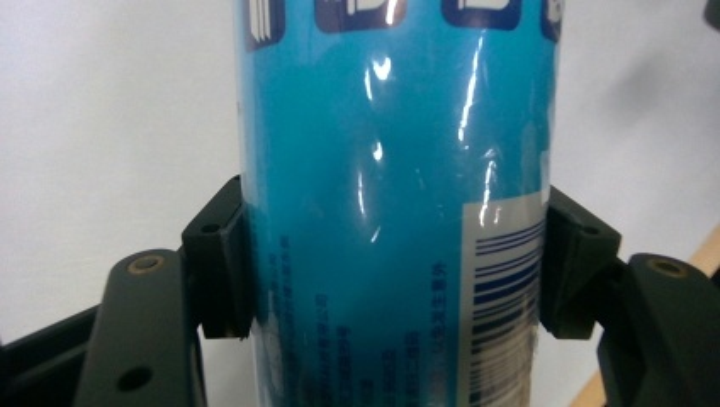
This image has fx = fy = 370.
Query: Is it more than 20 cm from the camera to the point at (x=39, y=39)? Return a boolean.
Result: false
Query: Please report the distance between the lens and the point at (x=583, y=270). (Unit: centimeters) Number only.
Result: 7.7
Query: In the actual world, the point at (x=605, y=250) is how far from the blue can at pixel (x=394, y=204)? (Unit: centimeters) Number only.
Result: 4.7
